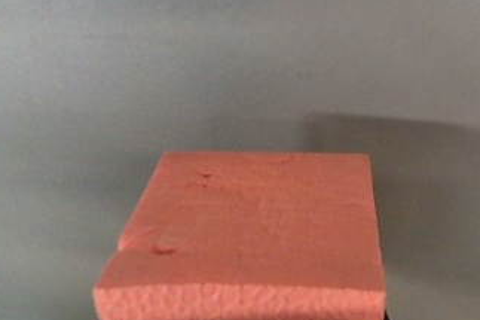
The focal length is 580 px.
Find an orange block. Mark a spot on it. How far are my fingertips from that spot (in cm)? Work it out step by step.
Where the fingertips would meet: pixel (257, 304), depth ~ 16.4 cm
Orange block: pixel (240, 292), depth ~ 11.3 cm
Forward = object depth - fingertip depth = 11.3 - 16.4 = -5.1 cm
Right of the fingertips ~ 0.0 cm
Down from the fingertips ~ -2.1 cm
Straight-line distance = sqrt(forward**2 + right**2 + down**2) = sqrt((-5.1)**2 + 0.0**2 + (-2.1)**2) = 5.5 cm
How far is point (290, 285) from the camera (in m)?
0.113
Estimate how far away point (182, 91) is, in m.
0.224
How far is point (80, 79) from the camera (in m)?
0.238
